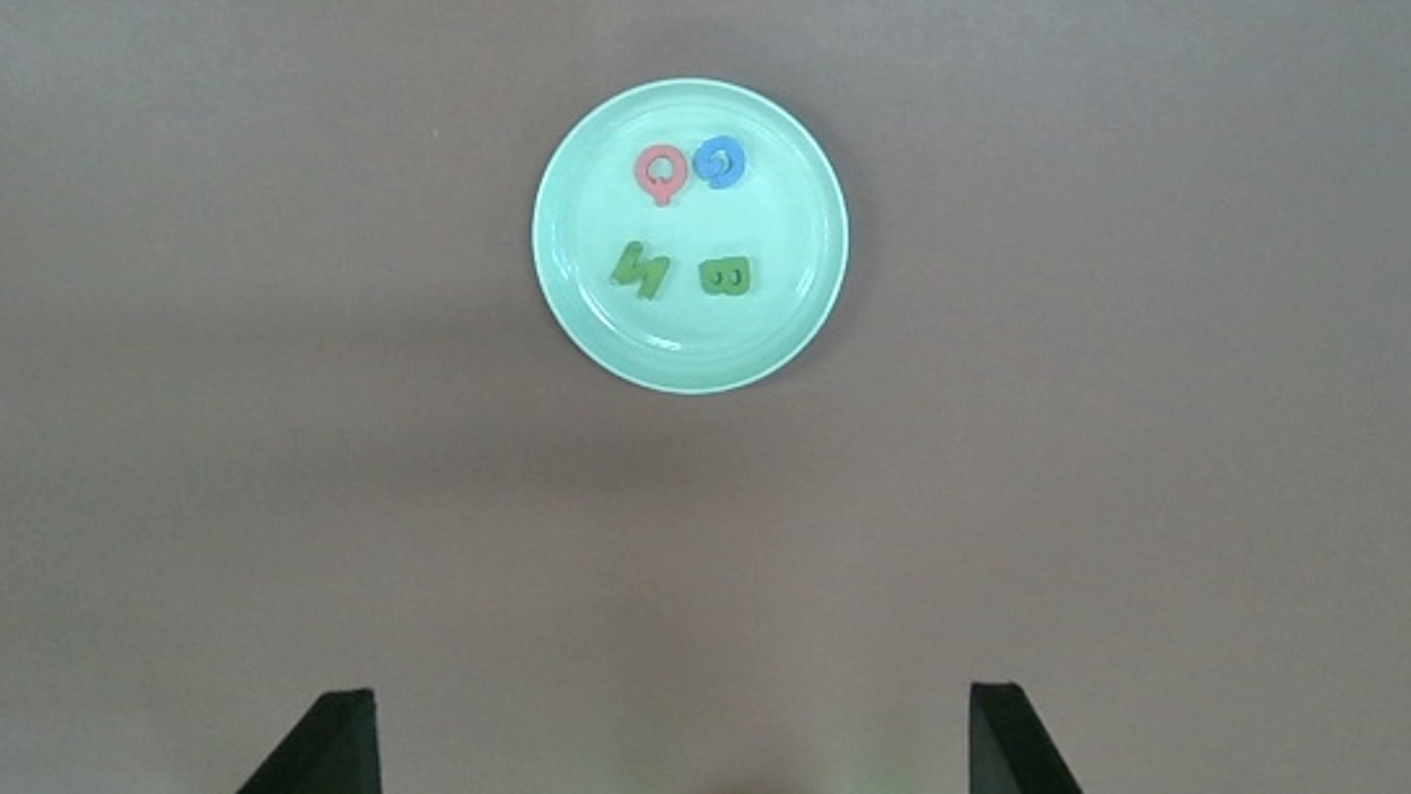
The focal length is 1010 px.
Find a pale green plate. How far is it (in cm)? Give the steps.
Pixel: (696, 177)
Endpoints: (620, 97), (761, 378)
Apparent span = sqrt((761 - 620)^2 + (378 - 97)^2) = 314 px
Real span: about 19.8 cm
Distance = focal length * real span / apparent span = 1010 * 19.8 / 314 = 63.7 cm
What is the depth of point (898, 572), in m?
0.695
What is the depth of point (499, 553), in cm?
70.6
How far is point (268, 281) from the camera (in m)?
0.673
